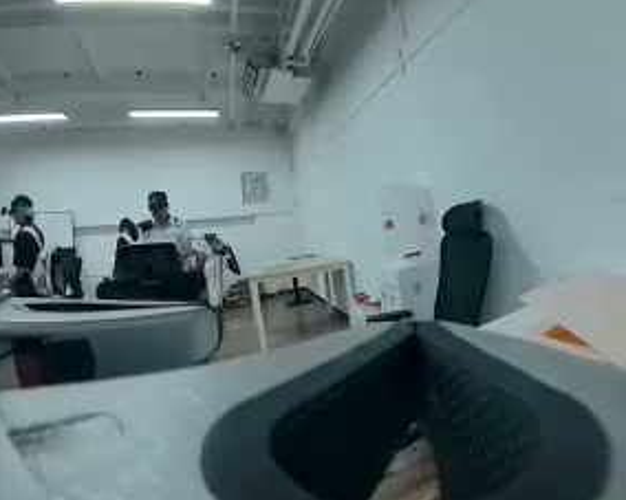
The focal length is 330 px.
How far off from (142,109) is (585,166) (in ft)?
16.626

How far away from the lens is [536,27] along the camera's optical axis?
0.868 m

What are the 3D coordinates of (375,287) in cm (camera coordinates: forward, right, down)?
(292.2, 52.9, 33.4)

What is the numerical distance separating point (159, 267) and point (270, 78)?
2628 millimetres

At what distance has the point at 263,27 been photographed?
129.28 inches

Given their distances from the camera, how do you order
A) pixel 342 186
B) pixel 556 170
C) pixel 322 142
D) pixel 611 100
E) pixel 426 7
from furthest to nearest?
1. pixel 322 142
2. pixel 342 186
3. pixel 426 7
4. pixel 556 170
5. pixel 611 100

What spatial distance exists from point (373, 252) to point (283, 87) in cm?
230.1

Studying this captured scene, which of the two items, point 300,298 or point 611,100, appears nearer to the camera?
point 611,100

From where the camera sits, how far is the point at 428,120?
1.737 meters

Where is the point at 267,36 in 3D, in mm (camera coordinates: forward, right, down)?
(3382, -651, -2371)

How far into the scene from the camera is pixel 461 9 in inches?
49.17

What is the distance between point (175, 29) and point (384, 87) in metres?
2.759

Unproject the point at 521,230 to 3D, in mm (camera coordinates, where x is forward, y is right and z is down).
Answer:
(1216, 856, -45)

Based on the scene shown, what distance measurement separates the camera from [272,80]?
11.662ft

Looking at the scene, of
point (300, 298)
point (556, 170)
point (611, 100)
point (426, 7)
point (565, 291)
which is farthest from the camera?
point (300, 298)

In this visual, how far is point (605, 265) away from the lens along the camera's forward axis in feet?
2.801

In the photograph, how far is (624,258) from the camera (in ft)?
2.542

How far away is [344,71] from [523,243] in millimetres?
2556

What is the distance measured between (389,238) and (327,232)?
7.558 feet

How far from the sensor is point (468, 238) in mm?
1414

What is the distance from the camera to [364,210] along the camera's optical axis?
2.919m

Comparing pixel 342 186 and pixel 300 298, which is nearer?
pixel 342 186

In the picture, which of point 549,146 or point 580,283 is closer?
point 580,283
